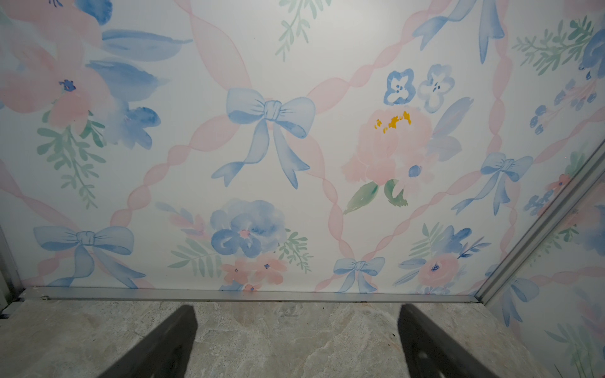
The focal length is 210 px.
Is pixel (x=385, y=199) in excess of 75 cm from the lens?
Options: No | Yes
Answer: No
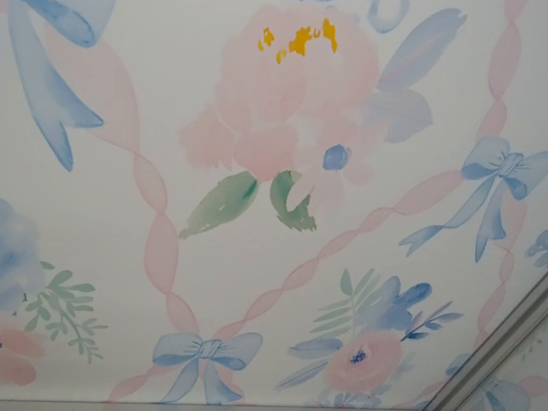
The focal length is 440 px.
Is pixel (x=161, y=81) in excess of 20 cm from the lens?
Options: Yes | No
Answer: Yes
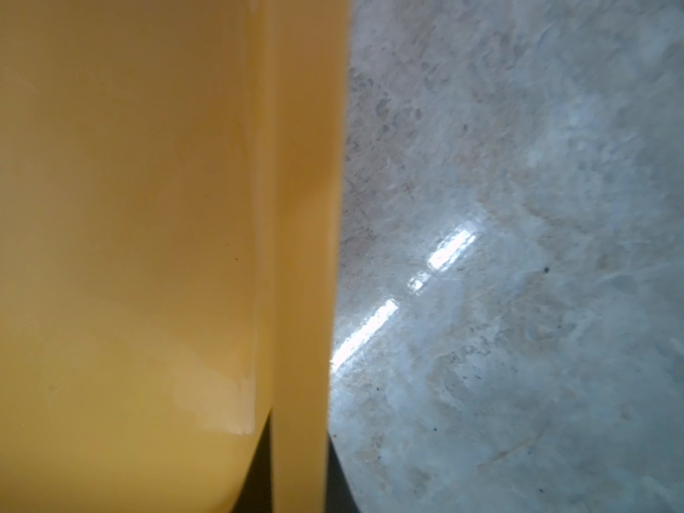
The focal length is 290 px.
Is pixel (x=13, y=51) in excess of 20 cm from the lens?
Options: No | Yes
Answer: No
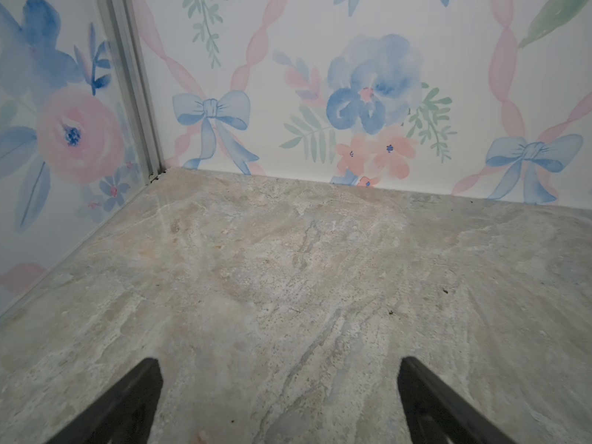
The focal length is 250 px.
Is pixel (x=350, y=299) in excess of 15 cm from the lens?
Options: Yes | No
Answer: Yes
